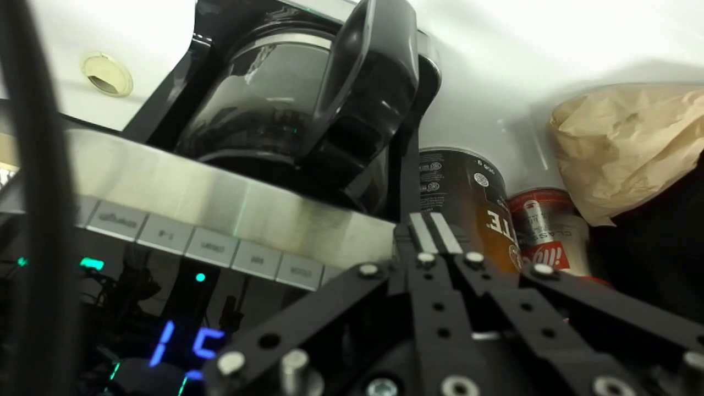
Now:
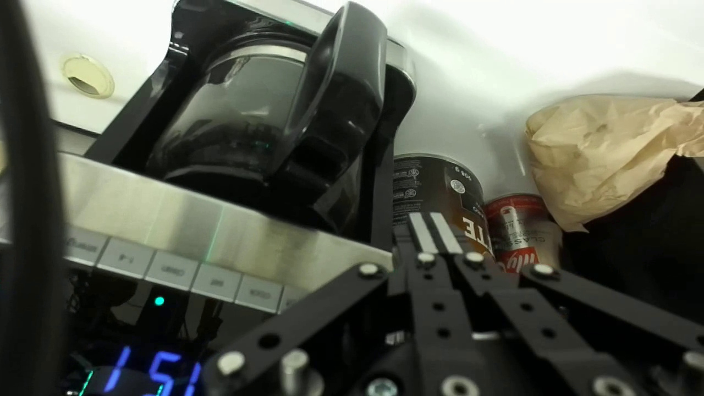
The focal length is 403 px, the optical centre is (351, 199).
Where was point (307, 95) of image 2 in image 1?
[337, 79]
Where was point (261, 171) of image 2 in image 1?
[291, 154]
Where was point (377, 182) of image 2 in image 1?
[403, 172]
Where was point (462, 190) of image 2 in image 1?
[485, 183]
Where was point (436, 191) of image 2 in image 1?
[459, 184]
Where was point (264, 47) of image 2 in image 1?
[288, 35]
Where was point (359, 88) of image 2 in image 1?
[393, 67]
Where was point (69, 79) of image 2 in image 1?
[89, 78]
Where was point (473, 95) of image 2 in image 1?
[497, 86]
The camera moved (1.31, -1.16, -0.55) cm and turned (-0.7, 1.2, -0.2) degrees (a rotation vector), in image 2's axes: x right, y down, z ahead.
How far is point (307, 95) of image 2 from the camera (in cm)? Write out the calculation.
In image 1: (337, 79)
Lens distortion: small
Corrected for the turn = (337, 79) rotated by (0.7, -1.2, 0.2) degrees = (329, 73)
Shift in x = 329 - 307 = 22 px
Pixels from centre = 329 - 351 = -22 px
Depth = (focal length * move right - pixels from centre * move ahead) / shift = (403 * 1.31 - (-22) * (-0.55)) / 22 = (527.93 - 12.1) / 22 = 515.83 / 22 = 23.4 cm
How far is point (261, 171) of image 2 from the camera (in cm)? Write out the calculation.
In image 1: (291, 154)
Lens distortion: small
Corrected for the turn = (291, 154) rotated by (0.7, -1.2, 0.2) degrees = (282, 149)
Shift in y = 149 - 171 = -22 px
Pixels from centre = 149 - 199 = -50 px
Depth = (focal length * move down - pixels from centre * move ahead) / shift = (403 * (-1.16) - (-50) * (-0.55)) / (-22) = (-467.48 - 27.5) / (-22) = -494.98 / (-22) = 22.5 cm
